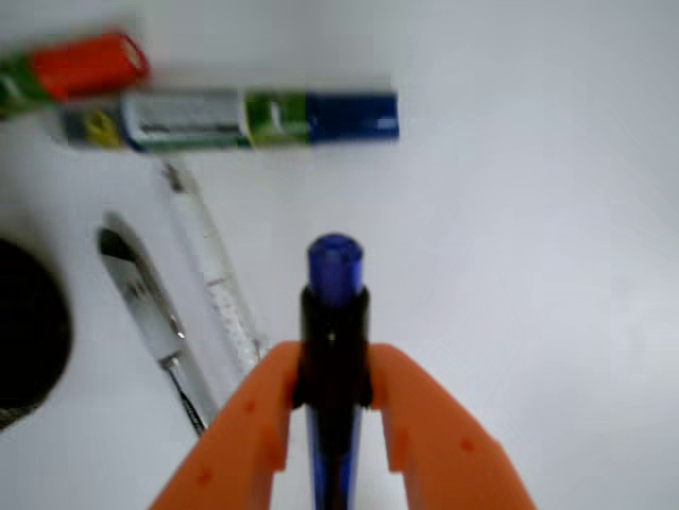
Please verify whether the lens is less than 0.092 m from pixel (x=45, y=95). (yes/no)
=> no
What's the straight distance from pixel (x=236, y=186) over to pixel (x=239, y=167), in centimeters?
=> 0.9 cm
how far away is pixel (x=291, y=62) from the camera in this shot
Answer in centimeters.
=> 15.4 cm.
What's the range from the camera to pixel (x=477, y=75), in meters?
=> I'd estimate 0.154 m.
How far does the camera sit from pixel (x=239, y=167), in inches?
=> 6.3 in from the camera.
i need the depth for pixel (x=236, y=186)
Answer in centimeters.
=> Maybe 16.2 cm.
